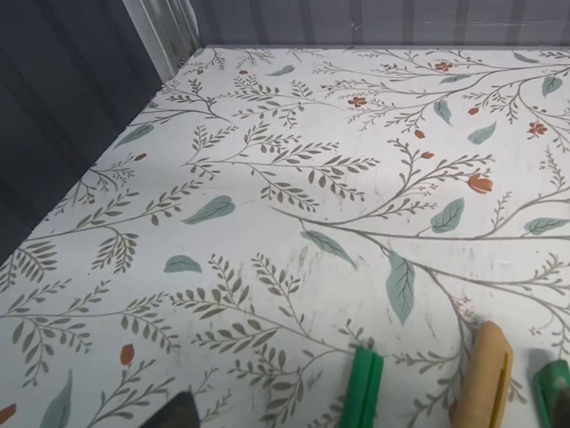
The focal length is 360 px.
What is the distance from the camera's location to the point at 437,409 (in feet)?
0.46

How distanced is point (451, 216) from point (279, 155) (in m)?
0.13

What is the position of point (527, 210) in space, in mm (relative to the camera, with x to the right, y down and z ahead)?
(145, -2, 186)

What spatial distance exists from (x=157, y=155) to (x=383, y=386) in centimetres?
22.9

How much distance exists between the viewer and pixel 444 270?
17.7 cm

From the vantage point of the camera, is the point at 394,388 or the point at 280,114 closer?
the point at 394,388

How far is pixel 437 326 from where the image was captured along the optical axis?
0.16 meters

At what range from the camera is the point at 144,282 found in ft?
0.73

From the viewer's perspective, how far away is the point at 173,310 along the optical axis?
206 millimetres

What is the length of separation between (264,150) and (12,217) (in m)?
0.20

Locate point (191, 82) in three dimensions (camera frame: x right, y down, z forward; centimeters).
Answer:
(-8.3, -11.6, 36.7)

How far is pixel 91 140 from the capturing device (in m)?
0.39

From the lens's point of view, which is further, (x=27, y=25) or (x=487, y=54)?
(x=27, y=25)

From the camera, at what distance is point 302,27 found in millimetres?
410

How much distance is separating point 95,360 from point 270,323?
0.274 ft

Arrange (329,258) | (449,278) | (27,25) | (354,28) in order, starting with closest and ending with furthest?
1. (449,278)
2. (329,258)
3. (27,25)
4. (354,28)

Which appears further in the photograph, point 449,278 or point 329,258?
point 329,258

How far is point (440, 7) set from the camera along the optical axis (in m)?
0.34

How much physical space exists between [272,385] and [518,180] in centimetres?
18.2

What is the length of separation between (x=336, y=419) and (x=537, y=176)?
18.2cm

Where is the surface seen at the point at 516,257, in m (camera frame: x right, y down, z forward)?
(0.125, 0.022, 0.170)

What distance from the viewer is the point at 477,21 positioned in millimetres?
338

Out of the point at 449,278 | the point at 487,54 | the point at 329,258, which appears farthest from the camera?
the point at 487,54
